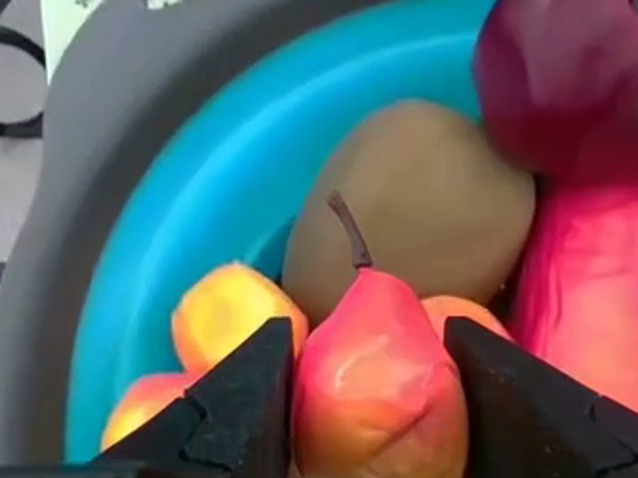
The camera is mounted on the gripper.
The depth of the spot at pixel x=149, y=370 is 137 mm.
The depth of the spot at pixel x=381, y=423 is 85 mm.
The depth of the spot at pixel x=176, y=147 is 140 mm.
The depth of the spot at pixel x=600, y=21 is 108 mm.
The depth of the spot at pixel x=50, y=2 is 244 mm.
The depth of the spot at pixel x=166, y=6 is 135 mm.
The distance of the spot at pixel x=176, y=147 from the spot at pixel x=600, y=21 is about 90 mm.
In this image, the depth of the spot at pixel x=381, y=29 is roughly 147 mm.
